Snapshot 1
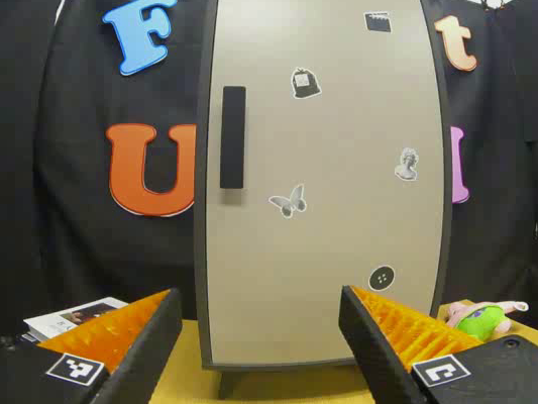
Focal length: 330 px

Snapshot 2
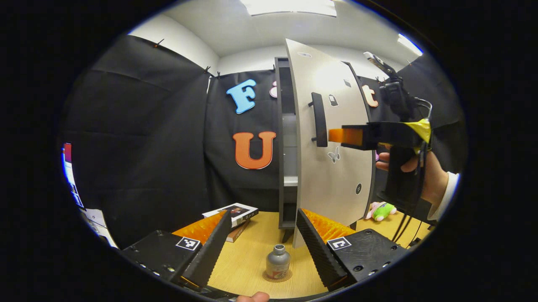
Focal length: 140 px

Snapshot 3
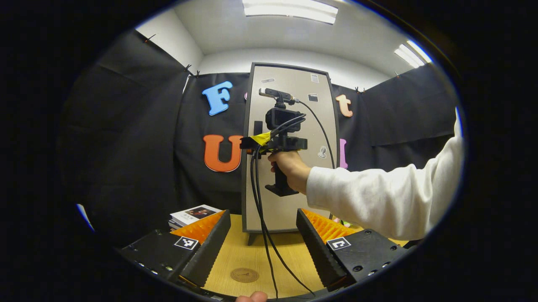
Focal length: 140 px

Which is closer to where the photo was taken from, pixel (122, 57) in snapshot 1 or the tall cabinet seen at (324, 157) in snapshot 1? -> the tall cabinet seen at (324, 157) in snapshot 1
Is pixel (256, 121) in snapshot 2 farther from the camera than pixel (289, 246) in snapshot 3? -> yes
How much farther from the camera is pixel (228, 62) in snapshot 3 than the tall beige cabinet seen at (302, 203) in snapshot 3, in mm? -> approx. 820 millimetres
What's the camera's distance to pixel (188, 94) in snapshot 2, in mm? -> approx. 824 millimetres
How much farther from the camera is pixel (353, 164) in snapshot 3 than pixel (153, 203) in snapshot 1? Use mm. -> 248 millimetres
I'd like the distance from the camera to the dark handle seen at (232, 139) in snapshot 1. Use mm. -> approx. 413 millimetres
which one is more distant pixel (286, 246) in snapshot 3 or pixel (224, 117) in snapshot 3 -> pixel (224, 117) in snapshot 3
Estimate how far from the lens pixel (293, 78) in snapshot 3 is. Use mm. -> approx. 514 millimetres
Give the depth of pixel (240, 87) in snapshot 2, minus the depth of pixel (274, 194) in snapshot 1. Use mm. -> 589 millimetres
